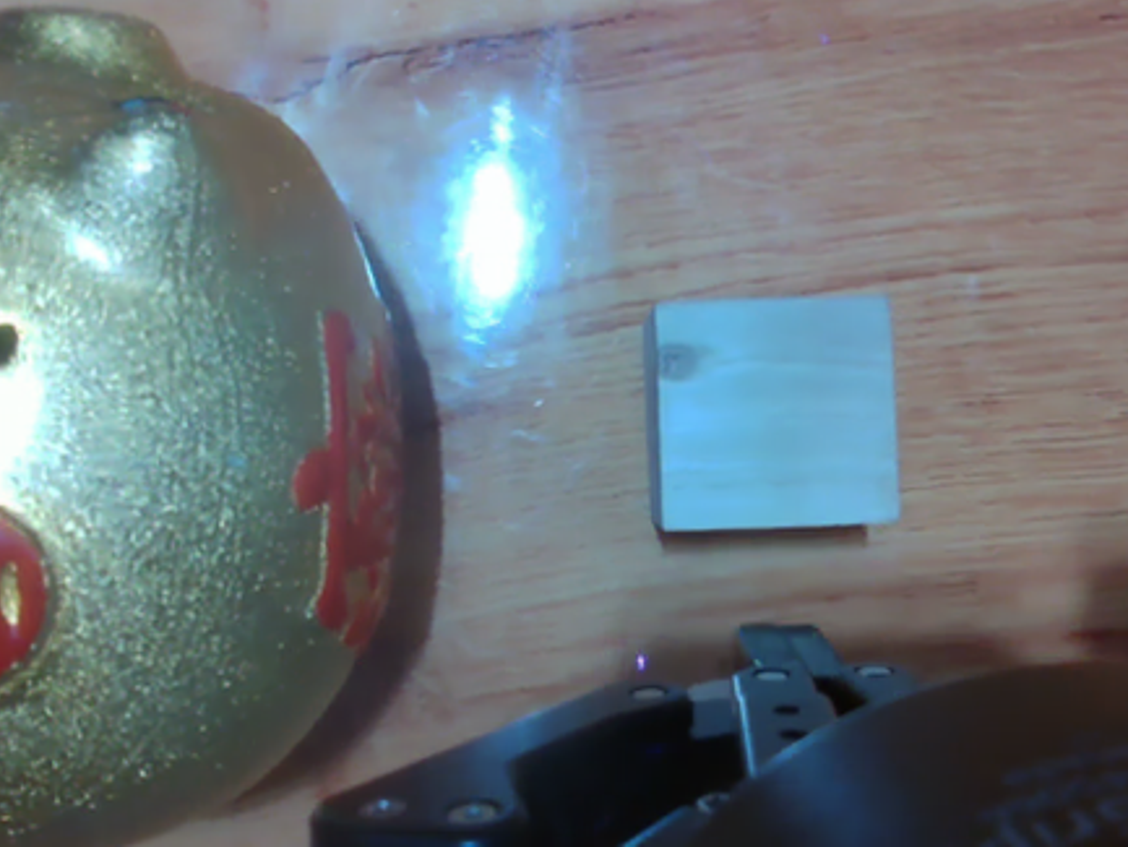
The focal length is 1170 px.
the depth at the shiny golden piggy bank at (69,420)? 17.8 centimetres
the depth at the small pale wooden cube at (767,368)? 24.8 centimetres
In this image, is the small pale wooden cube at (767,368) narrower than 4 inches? yes
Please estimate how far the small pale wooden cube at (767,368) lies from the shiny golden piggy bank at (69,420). 13.6 centimetres
